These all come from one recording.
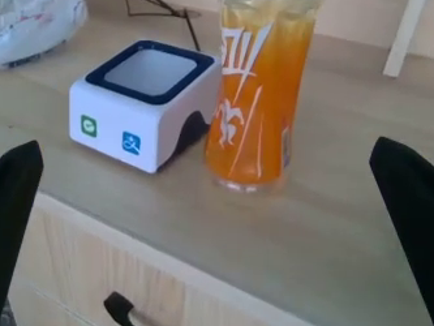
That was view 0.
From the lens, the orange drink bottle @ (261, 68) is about 26.9 centimeters away.
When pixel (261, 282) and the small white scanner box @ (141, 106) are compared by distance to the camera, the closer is pixel (261, 282).
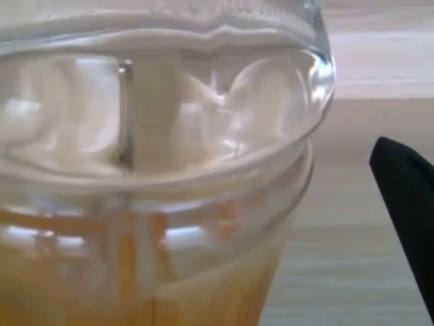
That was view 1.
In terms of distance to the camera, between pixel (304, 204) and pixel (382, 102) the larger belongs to pixel (382, 102).
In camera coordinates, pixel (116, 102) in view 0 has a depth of 33.4 centimeters.
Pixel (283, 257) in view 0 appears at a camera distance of 29.0 centimeters.
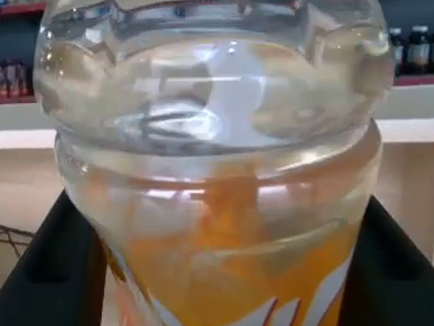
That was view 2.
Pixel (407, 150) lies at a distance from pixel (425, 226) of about 7.9 centimeters.
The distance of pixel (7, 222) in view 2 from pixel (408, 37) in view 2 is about 160.6 centimeters.
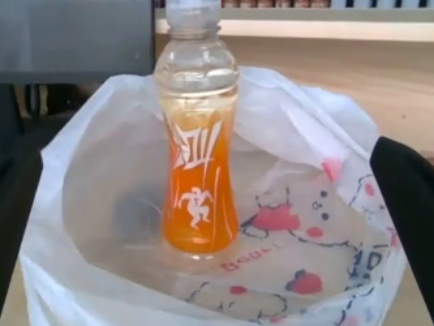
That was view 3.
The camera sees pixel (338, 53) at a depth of 56.8 centimeters.
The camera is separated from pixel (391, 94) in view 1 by 46.9 centimeters.
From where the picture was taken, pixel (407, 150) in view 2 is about 42.2 centimeters away.
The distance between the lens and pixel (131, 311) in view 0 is 34.6 centimeters.
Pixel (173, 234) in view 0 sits 29.8 centimeters from the camera.
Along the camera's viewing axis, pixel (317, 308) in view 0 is 26.0 centimeters out.
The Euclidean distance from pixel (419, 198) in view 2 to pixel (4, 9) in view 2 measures 184.6 centimeters.
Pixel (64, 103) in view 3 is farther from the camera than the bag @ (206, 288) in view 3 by 37.7 centimeters.
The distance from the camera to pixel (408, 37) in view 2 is 168.1 centimeters.
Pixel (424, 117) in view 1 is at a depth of 43.3 centimeters.
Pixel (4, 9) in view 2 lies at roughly 173.1 centimeters from the camera.
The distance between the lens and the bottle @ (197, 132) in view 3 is 31.2 centimeters.
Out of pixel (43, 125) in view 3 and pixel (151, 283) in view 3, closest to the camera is pixel (151, 283) in view 3.
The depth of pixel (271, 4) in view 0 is 24.6 centimeters.
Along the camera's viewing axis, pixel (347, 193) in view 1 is 32.6 centimeters out.
